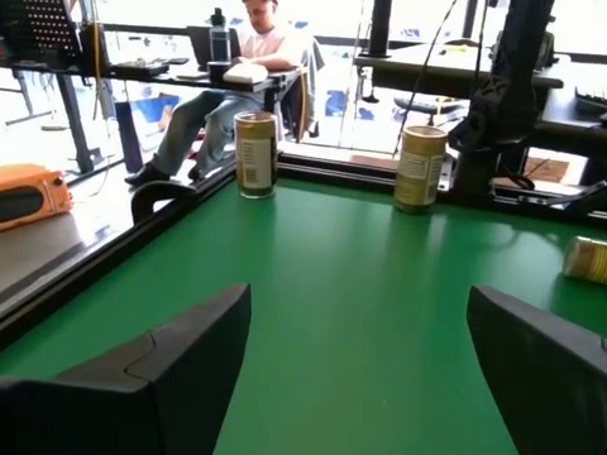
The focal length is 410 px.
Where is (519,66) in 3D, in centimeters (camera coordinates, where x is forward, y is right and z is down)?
(49.4, 26.8, -20.0)

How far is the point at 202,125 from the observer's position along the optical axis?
257.9cm

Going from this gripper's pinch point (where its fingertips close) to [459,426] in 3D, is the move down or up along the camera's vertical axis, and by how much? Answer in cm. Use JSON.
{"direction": "down", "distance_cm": 11.6}

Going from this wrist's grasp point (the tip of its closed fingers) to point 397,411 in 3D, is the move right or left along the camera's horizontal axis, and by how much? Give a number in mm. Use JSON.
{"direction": "right", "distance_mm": 51}

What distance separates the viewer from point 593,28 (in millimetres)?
2284

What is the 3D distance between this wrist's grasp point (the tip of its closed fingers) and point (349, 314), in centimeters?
27.1

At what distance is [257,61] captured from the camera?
6.809 feet

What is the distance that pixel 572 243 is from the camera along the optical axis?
42.2cm

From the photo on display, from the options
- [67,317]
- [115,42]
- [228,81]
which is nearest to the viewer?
[67,317]

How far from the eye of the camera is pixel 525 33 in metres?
0.478

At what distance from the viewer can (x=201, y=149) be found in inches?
101.02

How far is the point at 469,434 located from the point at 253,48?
7.499 ft

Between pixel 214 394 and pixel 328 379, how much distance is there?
0.240 meters

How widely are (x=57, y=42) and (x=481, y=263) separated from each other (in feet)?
7.094

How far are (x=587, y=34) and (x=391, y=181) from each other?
2507 millimetres

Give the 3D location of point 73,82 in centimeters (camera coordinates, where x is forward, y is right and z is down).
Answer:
(261.5, -142.8, -90.2)

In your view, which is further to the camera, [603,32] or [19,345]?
[603,32]

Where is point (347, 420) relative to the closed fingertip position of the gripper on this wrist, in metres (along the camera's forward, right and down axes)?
(0.167, 0.014, 0.111)

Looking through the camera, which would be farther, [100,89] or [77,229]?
[100,89]

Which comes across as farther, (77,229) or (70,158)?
(70,158)

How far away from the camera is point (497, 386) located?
0.293 feet

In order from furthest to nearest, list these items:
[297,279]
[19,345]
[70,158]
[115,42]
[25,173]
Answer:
[70,158], [25,173], [115,42], [297,279], [19,345]

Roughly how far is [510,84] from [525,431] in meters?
0.523

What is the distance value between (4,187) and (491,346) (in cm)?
252.3

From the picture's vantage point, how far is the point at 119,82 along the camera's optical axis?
2.908m

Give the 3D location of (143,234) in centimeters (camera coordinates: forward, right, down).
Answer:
(46.6, -17.8, 0.8)

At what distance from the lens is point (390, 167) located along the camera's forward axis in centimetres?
65.9
